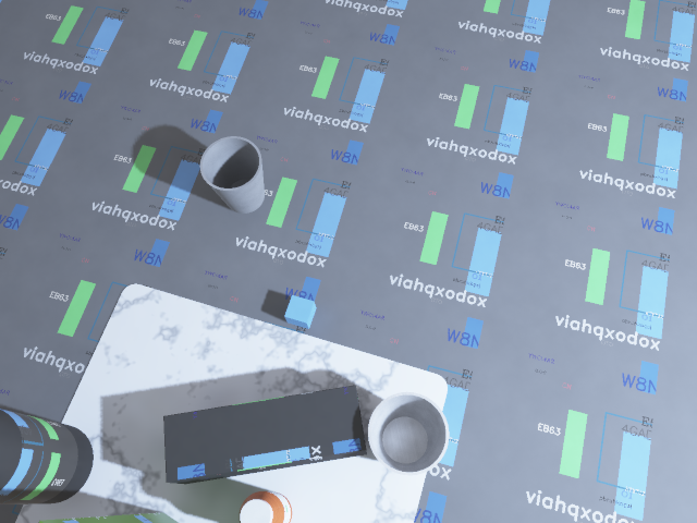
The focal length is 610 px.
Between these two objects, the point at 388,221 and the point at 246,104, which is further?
the point at 246,104

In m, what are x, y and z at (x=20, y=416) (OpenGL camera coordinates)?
(-0.323, -0.153, -0.605)

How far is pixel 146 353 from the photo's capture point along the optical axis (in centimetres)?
76.1

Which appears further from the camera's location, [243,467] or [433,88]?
[433,88]

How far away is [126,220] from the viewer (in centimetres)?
83.0

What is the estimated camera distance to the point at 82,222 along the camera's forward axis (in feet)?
2.730

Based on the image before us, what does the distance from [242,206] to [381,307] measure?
223 mm

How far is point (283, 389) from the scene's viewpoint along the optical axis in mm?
738

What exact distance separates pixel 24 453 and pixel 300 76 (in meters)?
0.604

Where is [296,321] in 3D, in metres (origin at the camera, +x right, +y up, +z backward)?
(-0.063, -0.074, -0.749)

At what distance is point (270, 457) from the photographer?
641 mm

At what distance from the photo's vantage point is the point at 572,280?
77.2 centimetres

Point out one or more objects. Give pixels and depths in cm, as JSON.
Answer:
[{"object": "box", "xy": [263, 435], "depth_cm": 64.9}, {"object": "cube", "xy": [300, 312], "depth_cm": 74.3}, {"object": "cup", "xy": [234, 171], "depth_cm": 82.3}]

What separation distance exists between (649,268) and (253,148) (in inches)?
20.48

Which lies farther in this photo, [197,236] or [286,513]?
[197,236]

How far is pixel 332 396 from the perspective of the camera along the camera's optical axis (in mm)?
661

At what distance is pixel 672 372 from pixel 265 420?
479 mm

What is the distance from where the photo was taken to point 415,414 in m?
0.699
